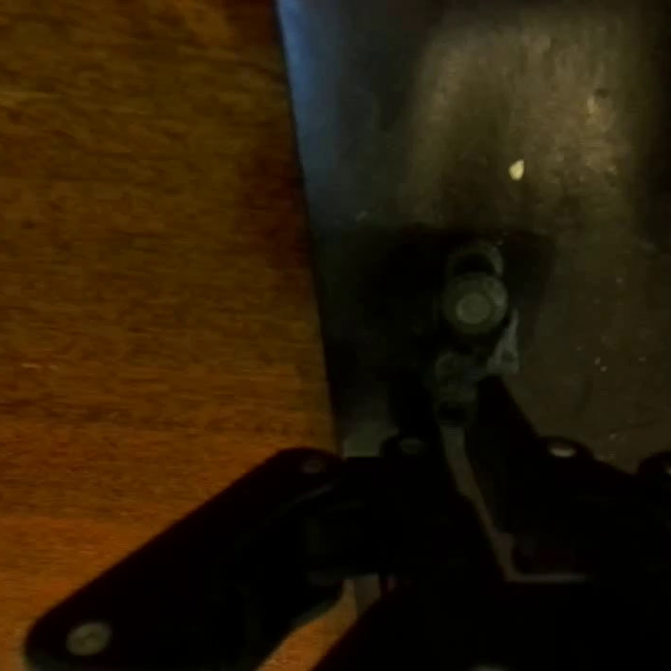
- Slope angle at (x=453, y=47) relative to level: 10 deg
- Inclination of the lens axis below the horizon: 62 deg
